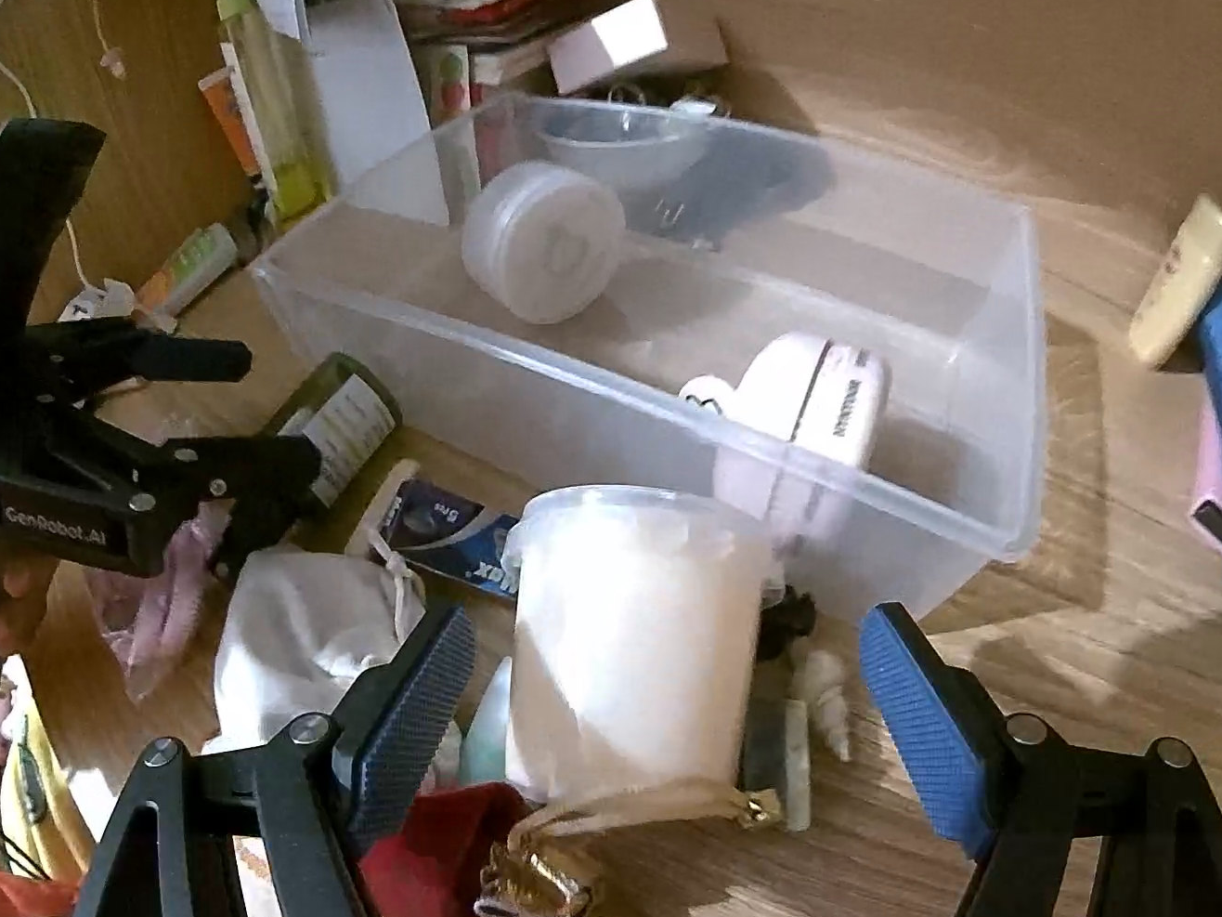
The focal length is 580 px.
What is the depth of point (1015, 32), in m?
0.19
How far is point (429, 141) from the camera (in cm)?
21.1
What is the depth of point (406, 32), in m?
0.21
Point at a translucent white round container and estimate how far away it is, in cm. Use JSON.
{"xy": [639, 585], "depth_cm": 11.0}
